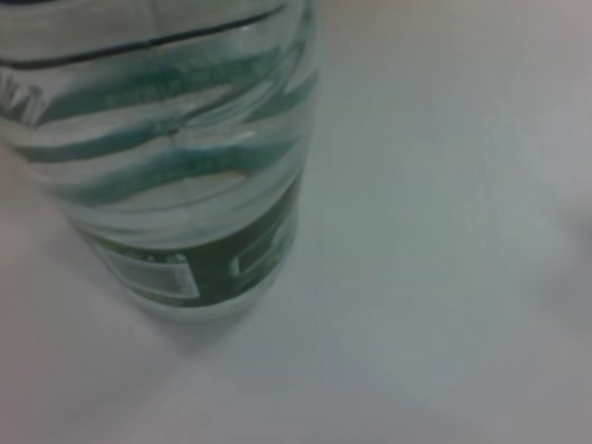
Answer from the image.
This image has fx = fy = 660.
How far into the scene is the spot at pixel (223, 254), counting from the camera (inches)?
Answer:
I'd estimate 5.7 in.
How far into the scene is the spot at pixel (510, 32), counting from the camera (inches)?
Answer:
I'd estimate 10.0 in.
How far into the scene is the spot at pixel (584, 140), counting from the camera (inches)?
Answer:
I'd estimate 9.4 in.
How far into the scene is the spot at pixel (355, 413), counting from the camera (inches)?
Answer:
I'd estimate 8.0 in.
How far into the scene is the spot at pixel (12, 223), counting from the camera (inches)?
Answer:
I'd estimate 8.6 in.
